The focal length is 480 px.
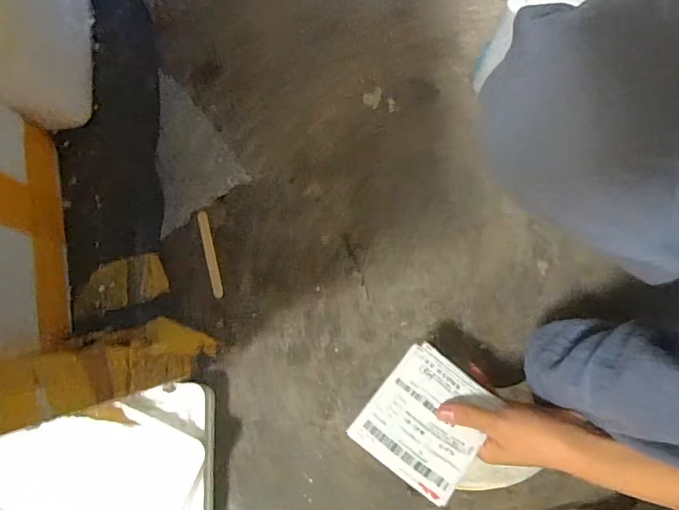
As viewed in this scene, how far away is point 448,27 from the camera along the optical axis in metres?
0.655

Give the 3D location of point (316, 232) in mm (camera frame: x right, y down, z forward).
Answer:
(-30, -30, 614)

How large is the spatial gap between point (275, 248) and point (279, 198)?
0.067m

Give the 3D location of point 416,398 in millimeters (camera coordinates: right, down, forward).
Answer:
(75, 140, 464)

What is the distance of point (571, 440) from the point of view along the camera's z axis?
395 millimetres

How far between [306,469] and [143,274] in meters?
0.295

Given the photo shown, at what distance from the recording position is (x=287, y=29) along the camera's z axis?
2.145 ft

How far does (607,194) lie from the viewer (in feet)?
0.801

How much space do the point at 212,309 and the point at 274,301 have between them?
7.6 centimetres

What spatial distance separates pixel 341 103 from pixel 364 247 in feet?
0.657

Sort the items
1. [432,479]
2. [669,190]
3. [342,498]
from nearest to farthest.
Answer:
1. [669,190]
2. [432,479]
3. [342,498]

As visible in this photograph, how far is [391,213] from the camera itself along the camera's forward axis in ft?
2.041

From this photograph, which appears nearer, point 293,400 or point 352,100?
point 293,400

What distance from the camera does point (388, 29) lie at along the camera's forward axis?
0.655m

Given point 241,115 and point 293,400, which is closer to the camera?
point 293,400

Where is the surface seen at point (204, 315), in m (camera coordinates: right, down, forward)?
(-0.166, 0.075, 0.583)

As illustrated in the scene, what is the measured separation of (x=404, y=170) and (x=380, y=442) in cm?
34.7

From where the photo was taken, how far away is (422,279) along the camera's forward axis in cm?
60.1

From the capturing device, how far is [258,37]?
0.650m

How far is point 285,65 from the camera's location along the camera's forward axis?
64.9cm

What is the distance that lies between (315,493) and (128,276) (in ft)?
1.065

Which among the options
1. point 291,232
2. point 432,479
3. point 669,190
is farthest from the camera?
point 291,232

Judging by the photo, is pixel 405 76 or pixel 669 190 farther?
pixel 405 76
